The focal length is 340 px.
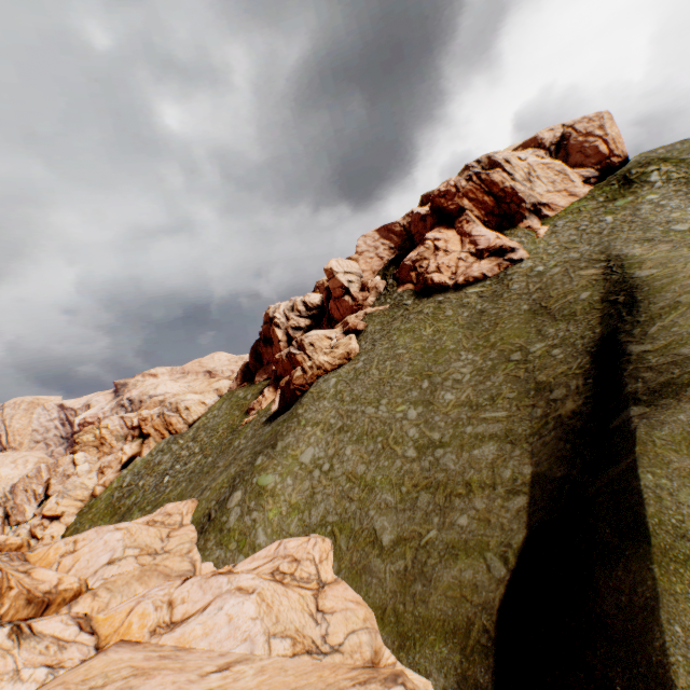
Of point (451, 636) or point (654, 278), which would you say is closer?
point (451, 636)

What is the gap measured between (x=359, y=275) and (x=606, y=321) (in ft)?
119

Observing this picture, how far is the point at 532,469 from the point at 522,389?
6.44 m

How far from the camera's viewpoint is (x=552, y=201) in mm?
42875

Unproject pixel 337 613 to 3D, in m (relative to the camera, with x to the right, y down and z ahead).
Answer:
(-0.30, 11.68, 14.98)

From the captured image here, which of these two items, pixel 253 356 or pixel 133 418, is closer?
pixel 253 356

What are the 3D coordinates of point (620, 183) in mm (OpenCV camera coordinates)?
(31688, -18542, 39688)

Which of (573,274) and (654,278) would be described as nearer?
(654,278)

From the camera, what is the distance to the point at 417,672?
1238cm

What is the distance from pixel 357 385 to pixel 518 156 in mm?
39092

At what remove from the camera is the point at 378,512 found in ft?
66.5

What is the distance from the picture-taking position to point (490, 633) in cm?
1176

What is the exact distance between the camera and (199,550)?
23.8 m

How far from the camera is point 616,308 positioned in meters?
20.7

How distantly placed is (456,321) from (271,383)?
29523 mm

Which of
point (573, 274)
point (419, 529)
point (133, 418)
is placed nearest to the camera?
point (419, 529)

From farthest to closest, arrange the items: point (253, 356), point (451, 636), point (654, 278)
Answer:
point (253, 356)
point (654, 278)
point (451, 636)

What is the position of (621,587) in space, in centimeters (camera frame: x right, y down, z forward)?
(678, 594, 846)

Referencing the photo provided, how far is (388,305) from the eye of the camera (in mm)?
43938

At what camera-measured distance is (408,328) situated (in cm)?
3716

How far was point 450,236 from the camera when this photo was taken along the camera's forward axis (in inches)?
1738

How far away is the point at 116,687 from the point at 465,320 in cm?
3215

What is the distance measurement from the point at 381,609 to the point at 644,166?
50.5m
